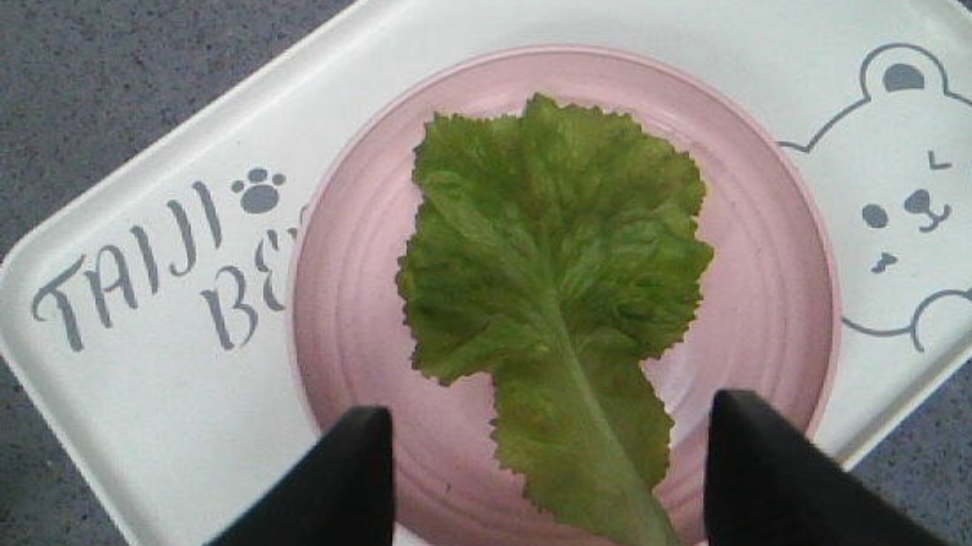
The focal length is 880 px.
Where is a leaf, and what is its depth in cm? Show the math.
Pixel: (555, 292)
Opposite edges: (527, 498), (573, 105)
Span in pixels = √((573 - 527)² + (498 - 105)²) = 396 px
Real span ≈ 14.7 cm
Depth = focal length · real span / span in pixels = 880 · 14.7 / 396 = 32.7 cm
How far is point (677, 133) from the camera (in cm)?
34.4
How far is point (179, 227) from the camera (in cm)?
34.6
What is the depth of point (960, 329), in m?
0.33
